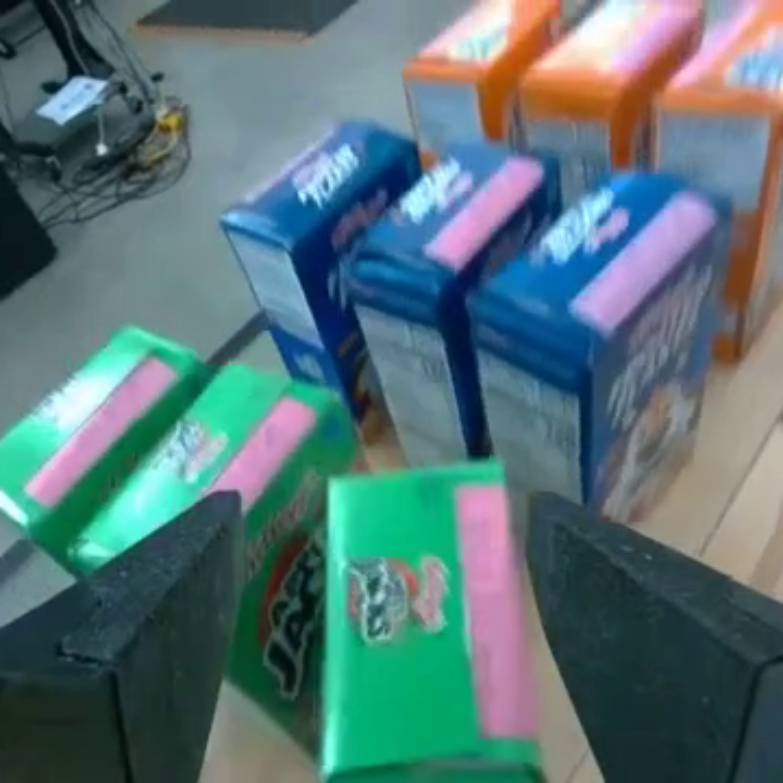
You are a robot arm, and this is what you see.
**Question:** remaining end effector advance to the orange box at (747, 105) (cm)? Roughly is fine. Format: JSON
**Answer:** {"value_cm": 15}

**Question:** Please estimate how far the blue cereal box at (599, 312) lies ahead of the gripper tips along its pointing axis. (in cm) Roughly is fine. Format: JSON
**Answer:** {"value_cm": 8}

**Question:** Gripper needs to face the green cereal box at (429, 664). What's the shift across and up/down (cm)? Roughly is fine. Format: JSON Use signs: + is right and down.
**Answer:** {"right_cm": 1, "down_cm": 4}

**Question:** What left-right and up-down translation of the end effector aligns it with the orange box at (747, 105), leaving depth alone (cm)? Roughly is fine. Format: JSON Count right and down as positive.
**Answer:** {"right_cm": 13, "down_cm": -7}

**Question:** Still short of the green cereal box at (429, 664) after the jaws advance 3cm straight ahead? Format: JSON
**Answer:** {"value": false}

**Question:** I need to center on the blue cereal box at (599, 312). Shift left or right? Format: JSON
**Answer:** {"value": "right"}

